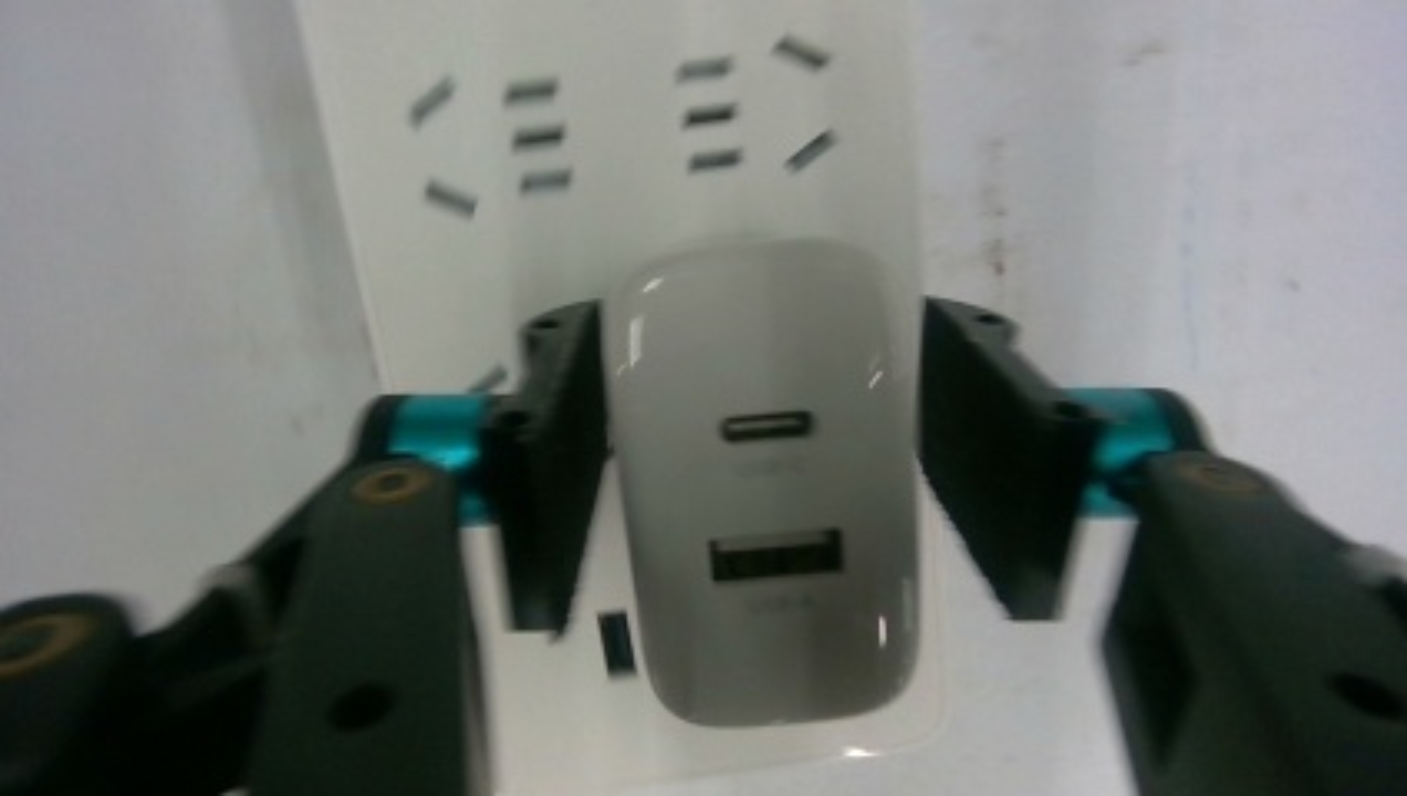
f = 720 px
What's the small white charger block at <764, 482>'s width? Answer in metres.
0.034 metres.

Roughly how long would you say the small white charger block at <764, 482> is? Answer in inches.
2.4 inches.

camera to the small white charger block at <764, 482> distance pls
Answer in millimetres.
85 millimetres.

